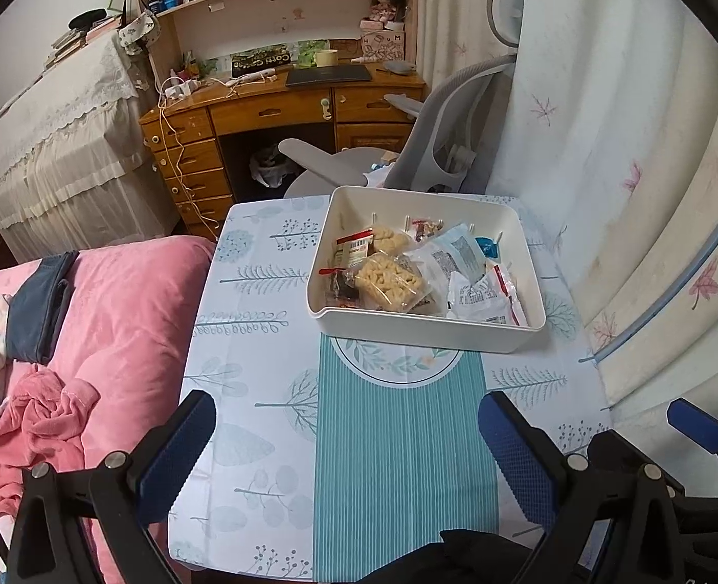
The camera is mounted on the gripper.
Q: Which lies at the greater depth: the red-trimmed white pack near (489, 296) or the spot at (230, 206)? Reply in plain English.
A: It would be the spot at (230, 206).
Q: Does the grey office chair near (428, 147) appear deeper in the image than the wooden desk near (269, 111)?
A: No
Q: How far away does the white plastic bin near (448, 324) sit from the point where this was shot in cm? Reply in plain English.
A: Around 37.1 cm.
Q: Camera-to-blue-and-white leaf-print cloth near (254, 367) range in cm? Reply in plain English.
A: Around 42.3 cm.
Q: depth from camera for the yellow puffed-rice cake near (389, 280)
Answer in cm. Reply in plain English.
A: It's 41.5 cm away.
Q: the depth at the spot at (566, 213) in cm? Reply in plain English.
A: Estimated at 49.9 cm.
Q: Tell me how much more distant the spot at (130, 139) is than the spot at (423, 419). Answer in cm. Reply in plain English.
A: Just about 65.7 cm.
